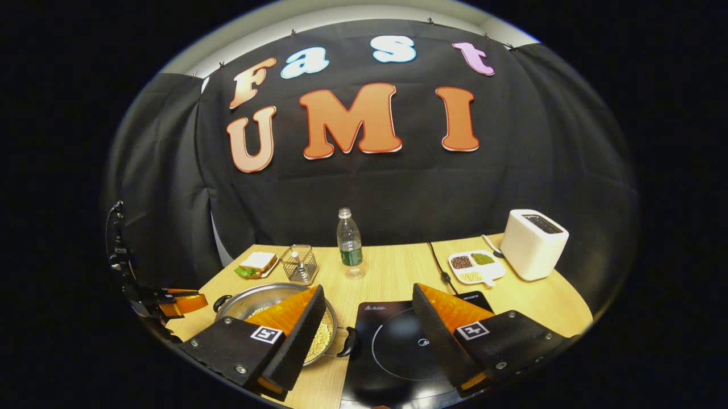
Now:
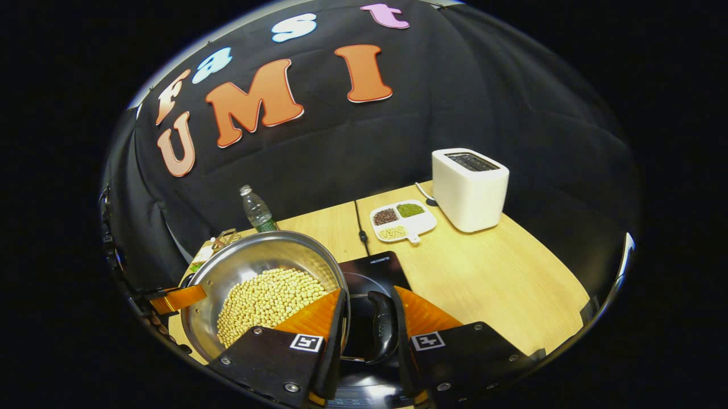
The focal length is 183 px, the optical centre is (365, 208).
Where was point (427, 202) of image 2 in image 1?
[494, 254]
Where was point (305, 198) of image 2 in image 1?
[379, 230]
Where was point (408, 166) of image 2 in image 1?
[477, 217]
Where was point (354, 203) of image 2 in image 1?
[428, 245]
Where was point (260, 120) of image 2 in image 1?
[356, 143]
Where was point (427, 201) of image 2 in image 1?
[495, 253]
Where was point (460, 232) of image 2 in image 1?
[523, 281]
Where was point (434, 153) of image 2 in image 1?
[512, 212]
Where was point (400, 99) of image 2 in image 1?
[483, 153]
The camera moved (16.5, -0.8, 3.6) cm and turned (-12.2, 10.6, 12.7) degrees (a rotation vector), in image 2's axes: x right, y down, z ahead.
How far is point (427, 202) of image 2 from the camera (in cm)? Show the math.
Match in image 1: (494, 254)
Lens distortion: too large to triangulate
Depth by eye ≈ 53.1 cm
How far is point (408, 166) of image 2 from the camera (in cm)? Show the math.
Match in image 1: (477, 217)
Lens distortion: too large to triangulate
Depth by eye ≈ 72.3 cm
